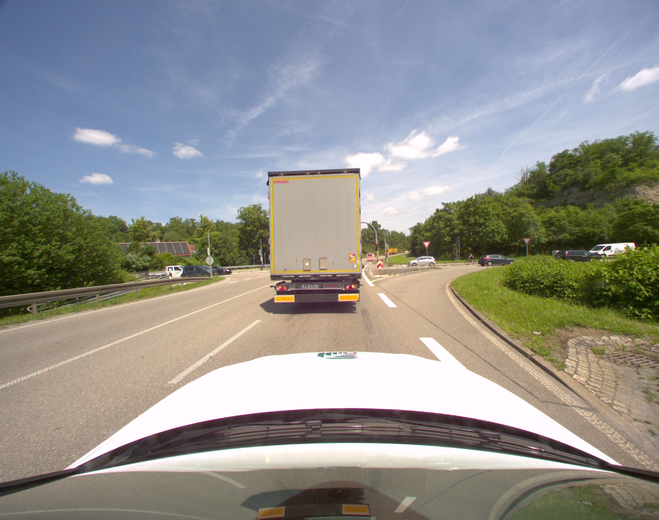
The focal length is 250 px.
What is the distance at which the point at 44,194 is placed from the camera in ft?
53.1

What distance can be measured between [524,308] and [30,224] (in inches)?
949

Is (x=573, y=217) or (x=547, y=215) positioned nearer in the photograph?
(x=573, y=217)

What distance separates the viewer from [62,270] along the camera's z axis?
15487mm

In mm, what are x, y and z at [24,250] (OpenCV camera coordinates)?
(-16593, -395, 13195)

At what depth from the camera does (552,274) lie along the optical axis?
8.38 m

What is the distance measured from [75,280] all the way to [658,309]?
24.8 metres

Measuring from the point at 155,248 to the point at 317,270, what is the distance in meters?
59.0

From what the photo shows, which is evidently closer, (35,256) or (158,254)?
(35,256)

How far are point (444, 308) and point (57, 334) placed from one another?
9.54 m

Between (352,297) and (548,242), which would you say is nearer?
(352,297)

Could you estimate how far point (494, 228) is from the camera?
147 ft

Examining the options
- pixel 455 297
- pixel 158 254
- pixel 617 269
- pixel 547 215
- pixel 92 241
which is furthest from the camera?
pixel 547 215

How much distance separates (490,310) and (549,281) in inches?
163

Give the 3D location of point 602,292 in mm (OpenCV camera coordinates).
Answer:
(6201, 777, 5688)

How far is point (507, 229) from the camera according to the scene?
4565 cm

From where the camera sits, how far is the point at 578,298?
6595mm

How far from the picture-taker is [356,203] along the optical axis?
22.3ft

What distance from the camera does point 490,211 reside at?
1791 inches

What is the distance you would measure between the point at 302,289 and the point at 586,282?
7498 mm

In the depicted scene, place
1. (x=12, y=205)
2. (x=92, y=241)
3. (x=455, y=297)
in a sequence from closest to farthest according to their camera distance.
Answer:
(x=455, y=297) → (x=12, y=205) → (x=92, y=241)

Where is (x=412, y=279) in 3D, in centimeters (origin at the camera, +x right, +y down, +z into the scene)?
(549, 142, 1724)

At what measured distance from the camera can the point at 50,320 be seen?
7.13 metres
